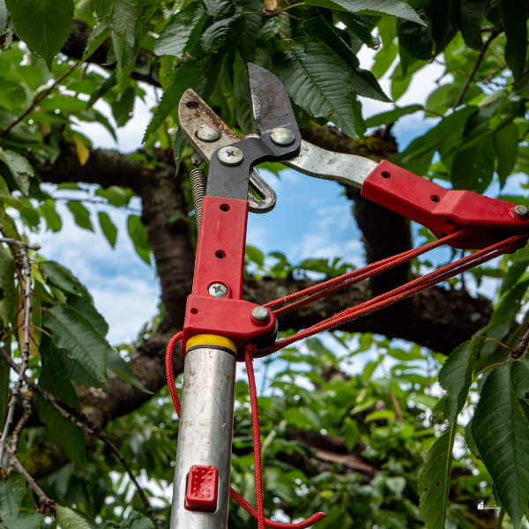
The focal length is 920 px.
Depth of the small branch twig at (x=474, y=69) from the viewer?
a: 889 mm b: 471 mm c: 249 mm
a
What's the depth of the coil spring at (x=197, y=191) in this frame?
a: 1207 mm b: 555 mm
b
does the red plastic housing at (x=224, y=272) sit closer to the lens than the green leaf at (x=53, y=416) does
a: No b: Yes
b
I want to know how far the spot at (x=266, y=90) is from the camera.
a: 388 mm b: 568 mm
b
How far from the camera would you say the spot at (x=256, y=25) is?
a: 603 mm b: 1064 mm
a
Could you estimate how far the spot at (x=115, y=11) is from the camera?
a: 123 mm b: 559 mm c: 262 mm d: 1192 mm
b
